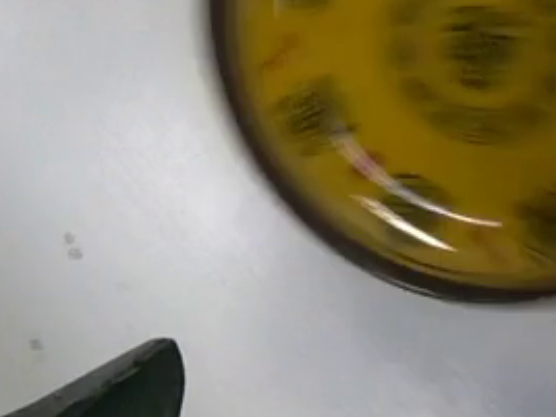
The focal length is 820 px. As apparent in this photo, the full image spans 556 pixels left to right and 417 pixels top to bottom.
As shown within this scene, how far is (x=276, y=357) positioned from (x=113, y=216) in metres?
0.07

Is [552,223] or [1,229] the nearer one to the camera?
[552,223]

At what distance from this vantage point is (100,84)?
0.26 meters

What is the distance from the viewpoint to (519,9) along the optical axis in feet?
0.72

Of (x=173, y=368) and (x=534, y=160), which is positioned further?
(x=534, y=160)

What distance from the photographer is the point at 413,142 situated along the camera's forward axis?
0.767 ft

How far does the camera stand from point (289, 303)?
263 mm

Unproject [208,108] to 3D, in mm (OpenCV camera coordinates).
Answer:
(-20, -29, 252)

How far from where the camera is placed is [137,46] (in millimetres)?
252

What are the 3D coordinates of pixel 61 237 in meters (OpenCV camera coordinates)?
(-0.068, 0.010, 0.275)

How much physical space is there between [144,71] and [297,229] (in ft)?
0.21

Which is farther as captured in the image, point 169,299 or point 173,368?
point 169,299

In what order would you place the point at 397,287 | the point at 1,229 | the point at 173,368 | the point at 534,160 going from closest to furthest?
the point at 173,368
the point at 534,160
the point at 397,287
the point at 1,229

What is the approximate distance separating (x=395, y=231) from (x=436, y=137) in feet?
0.10

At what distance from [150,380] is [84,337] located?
0.509ft

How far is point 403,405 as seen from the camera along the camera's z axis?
0.26 m

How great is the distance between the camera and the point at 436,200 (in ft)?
0.77

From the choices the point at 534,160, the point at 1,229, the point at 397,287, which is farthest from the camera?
the point at 1,229

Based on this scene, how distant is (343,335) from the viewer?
261mm

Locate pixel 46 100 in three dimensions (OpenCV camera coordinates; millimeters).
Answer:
(-69, -32, 263)

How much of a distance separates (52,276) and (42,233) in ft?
0.05

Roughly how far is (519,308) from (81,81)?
0.15 meters

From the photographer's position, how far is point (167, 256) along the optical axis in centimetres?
26.8
